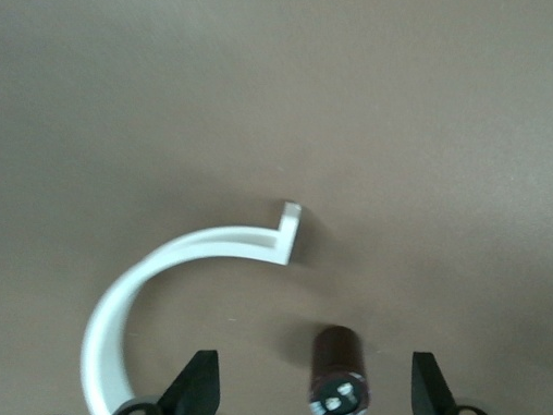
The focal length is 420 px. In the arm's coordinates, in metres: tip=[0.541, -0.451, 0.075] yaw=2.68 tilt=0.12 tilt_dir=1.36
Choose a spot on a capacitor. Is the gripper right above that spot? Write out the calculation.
Capacitor: pixel (338, 374)
Spot straight below the gripper: (318, 305)
Error right in the image ≈ 0.011 m
Error up in the image ≈ -0.017 m
Image right, in the arm's axes = (cos(yaw), sin(yaw)) = (cos(2.68), sin(2.68)) = (-0.895, 0.445)
Image up, in the arm's axes = (-sin(yaw), cos(yaw)) = (-0.445, -0.895)
Move = error right * image right + error up * image up = 0.011 * (-0.895, 0.445) + (-0.017) * (-0.445, -0.895) = (-0.002, 0.020) m
Target = tip + move = (0.541, -0.451) + (-0.002, 0.020) = (0.539, -0.431) m
Distance to move = sqrt((-0.002)^2 + 0.020^2) = 0.02010 m
Lined up (within 0.02 m)? 0.02010 >= 0.02, so no
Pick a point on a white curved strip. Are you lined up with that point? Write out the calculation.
White curved strip: pixel (124, 288)
Spot straight below the gripper: (318, 305)
Error right in the image ≈ -0.096 m
Error up in the image ≈ 0.022 m
Image right, in the arm's axes = (cos(yaw), sin(yaw)) = (cos(2.68), sin(2.68)) = (-0.895, 0.445)
Image up, in the arm's axes = (-sin(yaw), cos(yaw)) = (-0.445, -0.895)
Move = error right * image right + error up * image up = -0.096 * (-0.895, 0.445) + 0.022 * (-0.445, -0.895) = (0.076, -0.062) m
Target = tip + move = (0.541, -0.451) + (0.076, -0.062) = (0.617, -0.513) m
Distance to move = sqrt(0.076^2 + (-0.062)^2) = 0.098 m
Lined up (within 0.02 m)? 0.098 >= 0.02, so no
